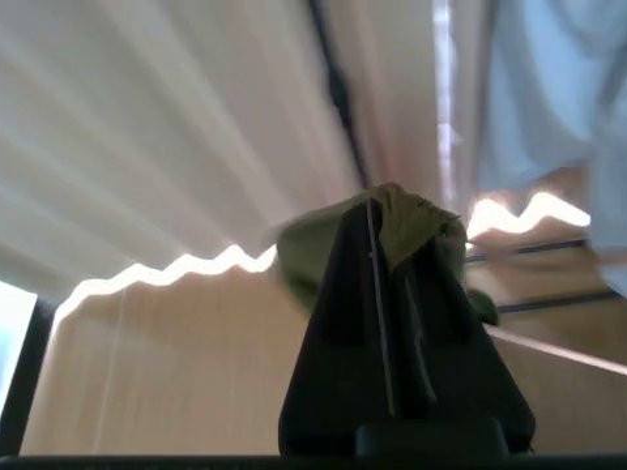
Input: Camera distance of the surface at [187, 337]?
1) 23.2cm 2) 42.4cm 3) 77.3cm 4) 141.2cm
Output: 4)
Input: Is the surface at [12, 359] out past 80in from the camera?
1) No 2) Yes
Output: 1)
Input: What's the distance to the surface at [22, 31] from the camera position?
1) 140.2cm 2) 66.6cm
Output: 2)
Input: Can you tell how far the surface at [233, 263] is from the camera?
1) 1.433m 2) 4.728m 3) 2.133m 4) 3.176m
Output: 1)
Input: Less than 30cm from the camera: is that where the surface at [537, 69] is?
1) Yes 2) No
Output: 2)
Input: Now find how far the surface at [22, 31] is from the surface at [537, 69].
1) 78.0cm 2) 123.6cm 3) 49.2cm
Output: 1)
